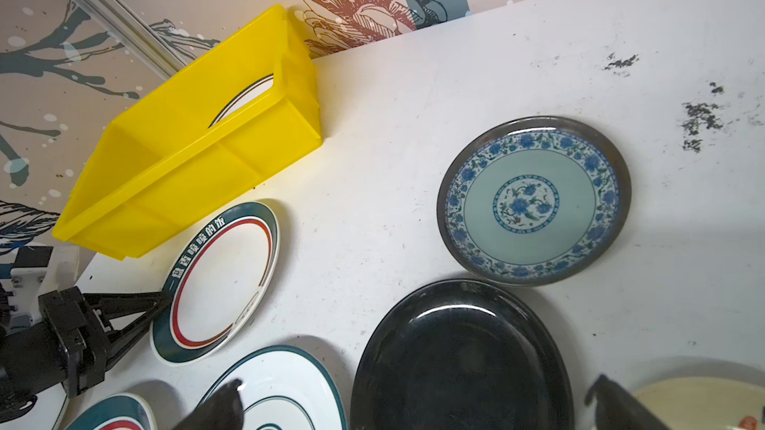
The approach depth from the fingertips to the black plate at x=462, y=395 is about 10 centimeters.
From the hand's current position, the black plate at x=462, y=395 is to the right.
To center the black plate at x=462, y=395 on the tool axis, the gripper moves 3 centimeters to the right and 13 centimeters down.
